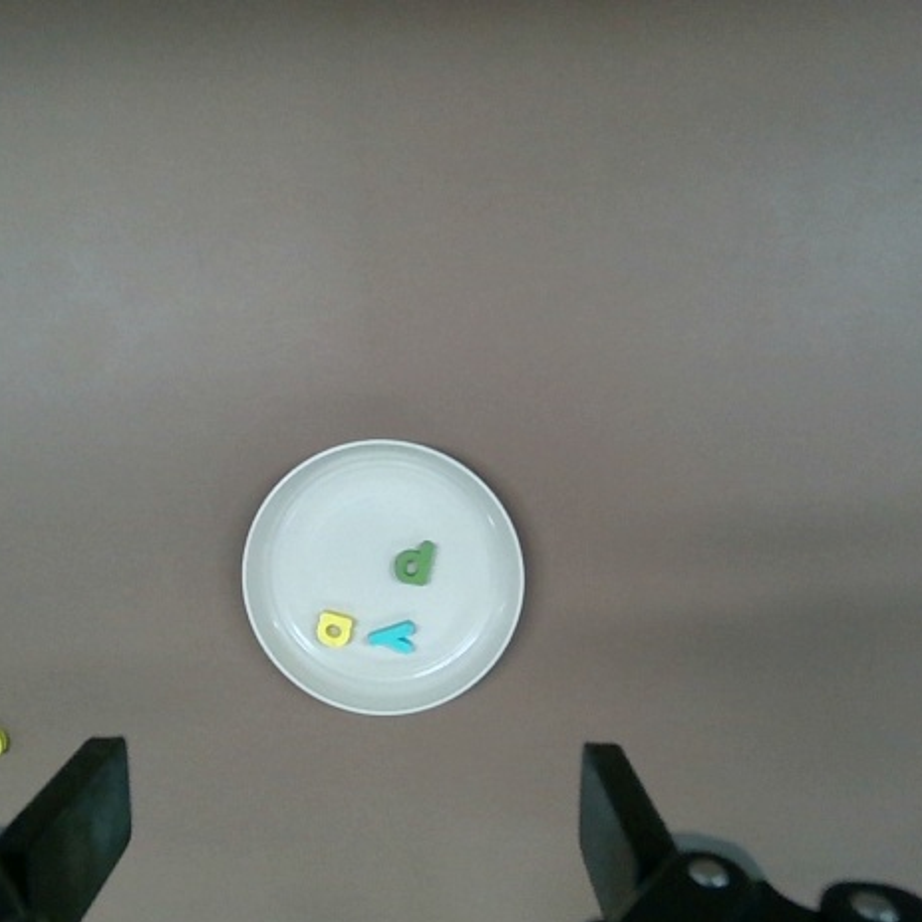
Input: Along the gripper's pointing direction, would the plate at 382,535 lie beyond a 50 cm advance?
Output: No.
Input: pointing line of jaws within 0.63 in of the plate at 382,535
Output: No.
